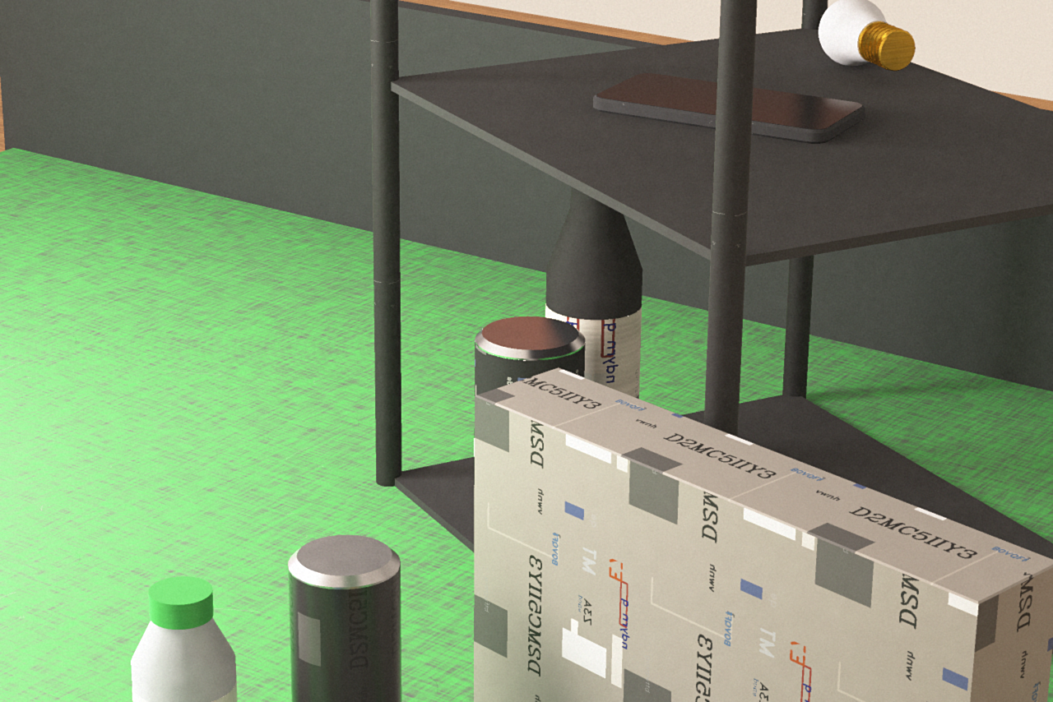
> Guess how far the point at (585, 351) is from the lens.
Maybe 1.50 m.
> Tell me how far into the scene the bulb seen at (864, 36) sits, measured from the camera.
The depth is 1.47 m.
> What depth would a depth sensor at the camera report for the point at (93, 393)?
Estimated at 1.70 m.
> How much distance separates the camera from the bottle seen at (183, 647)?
Its depth is about 1.14 m.
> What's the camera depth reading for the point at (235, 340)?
It's 1.80 m away.
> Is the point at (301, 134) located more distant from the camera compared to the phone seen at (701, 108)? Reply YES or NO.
YES
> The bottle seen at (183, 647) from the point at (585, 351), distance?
approx 0.44 m
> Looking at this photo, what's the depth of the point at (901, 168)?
1.30 m, roughly.
